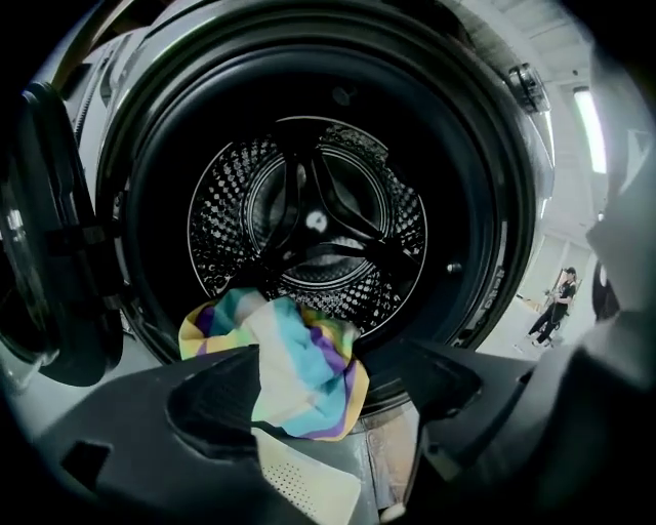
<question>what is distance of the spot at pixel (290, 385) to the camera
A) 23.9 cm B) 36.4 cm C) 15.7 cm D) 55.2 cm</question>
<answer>C</answer>
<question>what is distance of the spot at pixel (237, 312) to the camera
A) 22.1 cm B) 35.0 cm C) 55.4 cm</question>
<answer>A</answer>
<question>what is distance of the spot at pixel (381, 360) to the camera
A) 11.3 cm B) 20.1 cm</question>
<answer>B</answer>
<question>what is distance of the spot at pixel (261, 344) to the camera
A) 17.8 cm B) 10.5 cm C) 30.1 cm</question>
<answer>A</answer>
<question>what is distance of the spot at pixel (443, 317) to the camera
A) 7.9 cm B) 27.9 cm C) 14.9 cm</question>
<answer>C</answer>
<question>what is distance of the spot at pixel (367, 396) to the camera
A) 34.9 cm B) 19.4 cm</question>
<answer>B</answer>
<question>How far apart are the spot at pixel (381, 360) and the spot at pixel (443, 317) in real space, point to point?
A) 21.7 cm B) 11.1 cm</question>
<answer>B</answer>
